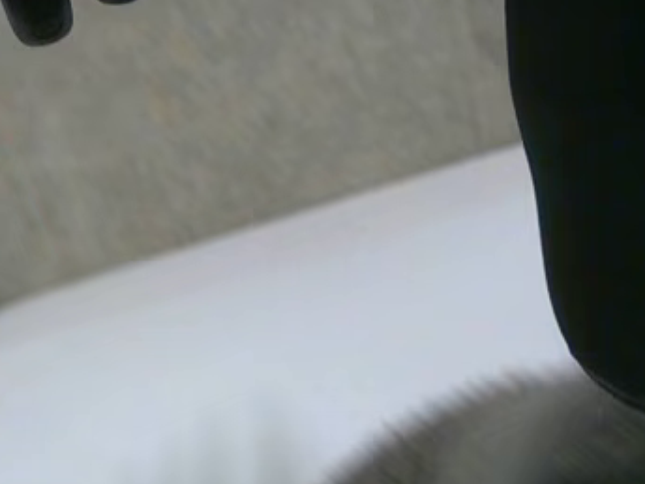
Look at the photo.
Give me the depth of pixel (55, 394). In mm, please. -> 504mm
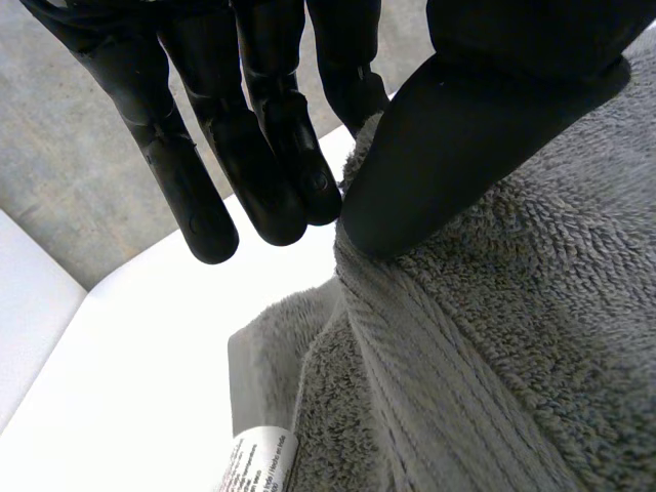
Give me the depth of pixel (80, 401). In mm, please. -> 335mm
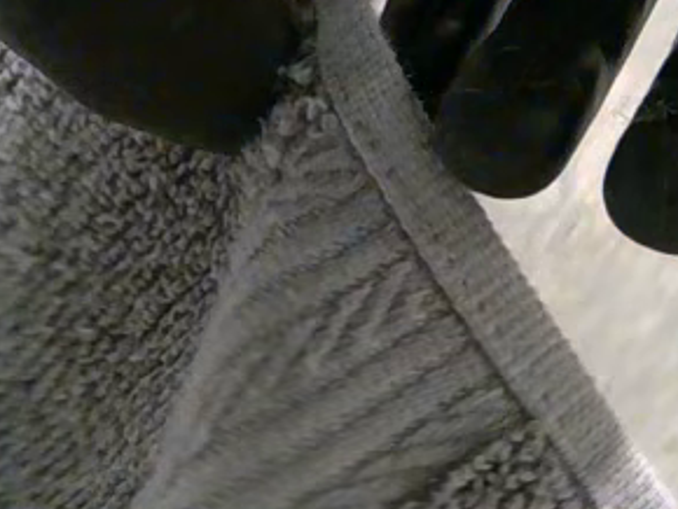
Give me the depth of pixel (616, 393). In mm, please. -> 621mm
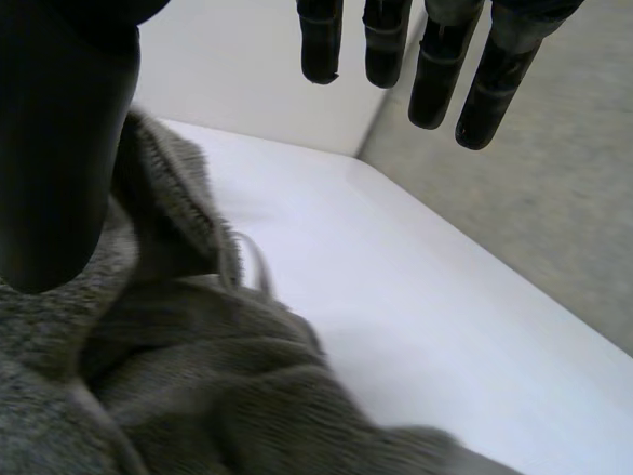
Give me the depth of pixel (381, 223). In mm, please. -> 624mm
